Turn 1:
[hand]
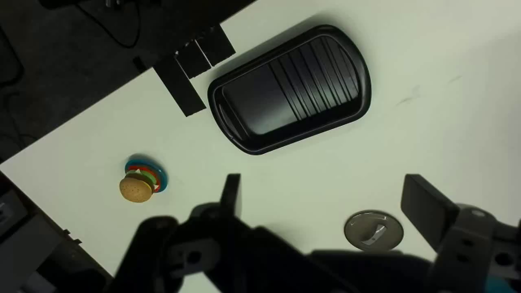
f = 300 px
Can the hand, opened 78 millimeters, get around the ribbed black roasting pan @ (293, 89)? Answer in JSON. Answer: {"value": false}
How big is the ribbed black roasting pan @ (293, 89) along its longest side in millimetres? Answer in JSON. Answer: {"value_mm": 257}
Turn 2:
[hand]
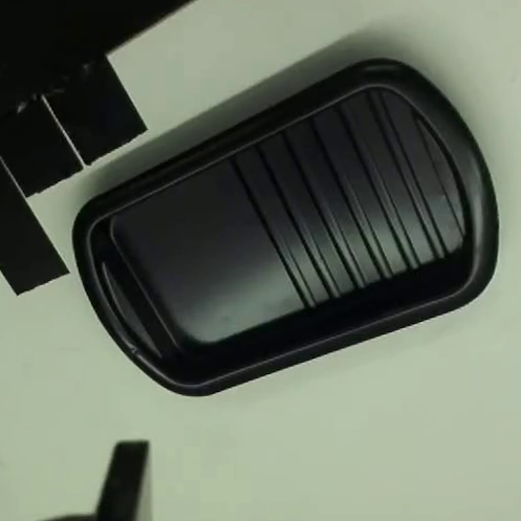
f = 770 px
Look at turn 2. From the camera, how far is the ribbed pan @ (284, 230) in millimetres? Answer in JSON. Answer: {"value_mm": 483}
